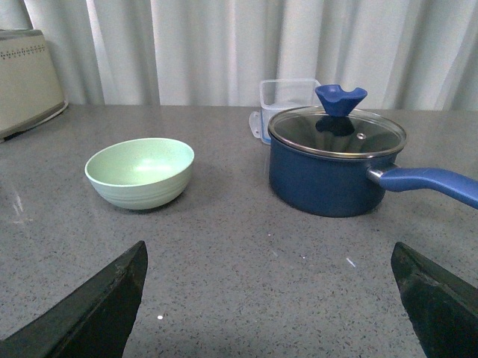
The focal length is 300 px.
Is the green bowl @ (x=138, y=174) too wide for gripper fingers that max out at 5 centimetres?
Yes
Reply with right or left: which side of the green bowl @ (x=138, y=174) is the cream toaster on in the image?
Left
Which way does the green bowl @ (x=138, y=174) have to go in the picture to reach the cream toaster? Up or down?
Up
